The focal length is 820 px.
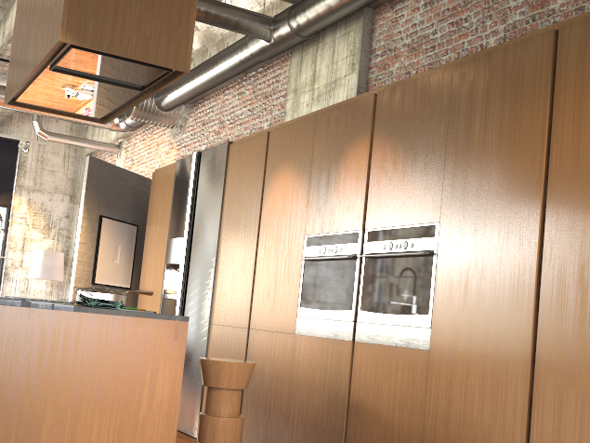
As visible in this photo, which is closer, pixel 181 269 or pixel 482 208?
pixel 482 208

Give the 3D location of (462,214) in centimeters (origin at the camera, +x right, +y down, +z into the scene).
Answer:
(101, -4, 492)

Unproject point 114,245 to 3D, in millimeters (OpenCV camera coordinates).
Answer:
(-2395, 319, 11051)

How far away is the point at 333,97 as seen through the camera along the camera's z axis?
27.1 ft

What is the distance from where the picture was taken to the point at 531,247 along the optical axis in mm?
4360

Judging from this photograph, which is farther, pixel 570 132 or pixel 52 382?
pixel 570 132

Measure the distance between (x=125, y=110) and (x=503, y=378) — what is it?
2822 millimetres

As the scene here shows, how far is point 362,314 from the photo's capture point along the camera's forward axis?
5.73 metres

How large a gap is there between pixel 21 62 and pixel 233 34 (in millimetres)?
6162

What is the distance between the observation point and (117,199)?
36.4 feet

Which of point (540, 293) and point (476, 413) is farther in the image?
point (476, 413)

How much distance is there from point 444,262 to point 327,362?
1.48 meters

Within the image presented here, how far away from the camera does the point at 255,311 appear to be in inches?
286

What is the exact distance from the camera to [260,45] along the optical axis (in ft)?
29.8

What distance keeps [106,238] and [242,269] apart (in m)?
3.79

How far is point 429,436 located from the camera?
488 cm

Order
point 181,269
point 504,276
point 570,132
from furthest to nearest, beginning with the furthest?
point 181,269
point 504,276
point 570,132

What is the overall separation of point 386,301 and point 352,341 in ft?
1.66

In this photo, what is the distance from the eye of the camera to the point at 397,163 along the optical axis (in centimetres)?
562

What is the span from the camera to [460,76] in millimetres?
5140

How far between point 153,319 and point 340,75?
468cm

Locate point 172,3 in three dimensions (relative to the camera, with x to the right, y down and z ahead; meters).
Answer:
(-0.63, -1.12, 4.30)

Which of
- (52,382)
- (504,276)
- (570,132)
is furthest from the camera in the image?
(504,276)
